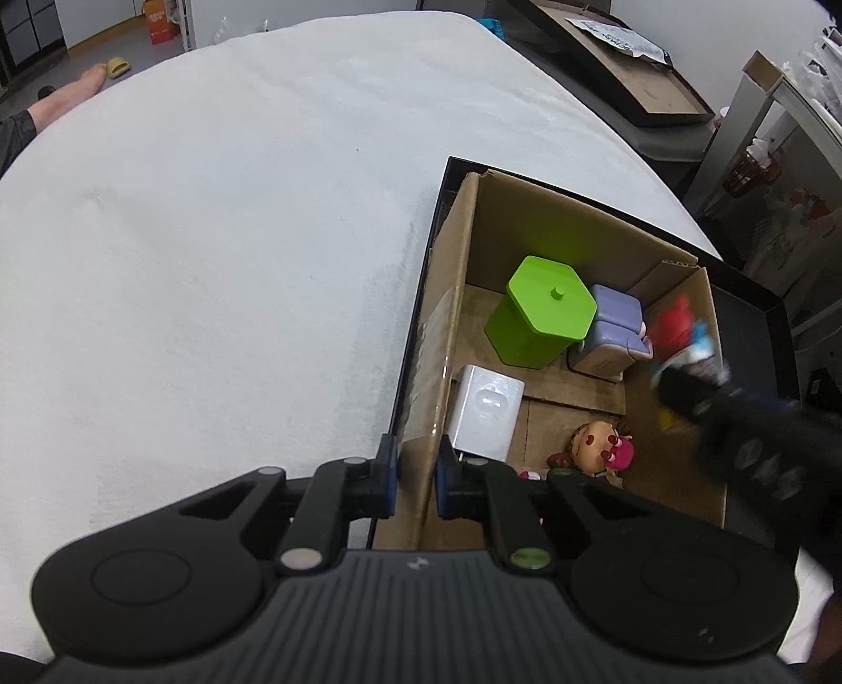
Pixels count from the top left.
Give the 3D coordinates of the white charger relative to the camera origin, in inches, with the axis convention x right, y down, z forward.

(1.3, 1.5, 7.7)

